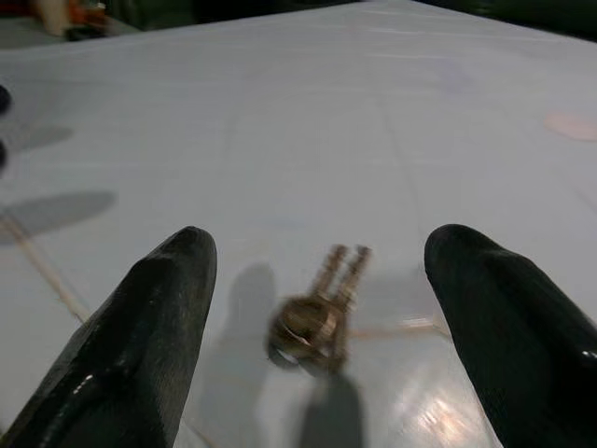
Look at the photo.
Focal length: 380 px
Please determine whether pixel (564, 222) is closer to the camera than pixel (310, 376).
No.
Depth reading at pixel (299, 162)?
Approximately 8.4 inches.
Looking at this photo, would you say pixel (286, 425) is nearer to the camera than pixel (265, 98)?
Yes.
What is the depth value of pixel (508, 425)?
Approximately 2.7 inches.
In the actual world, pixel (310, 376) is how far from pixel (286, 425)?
Approximately 0.7 inches.
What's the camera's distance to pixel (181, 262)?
Approximately 3.0 inches.
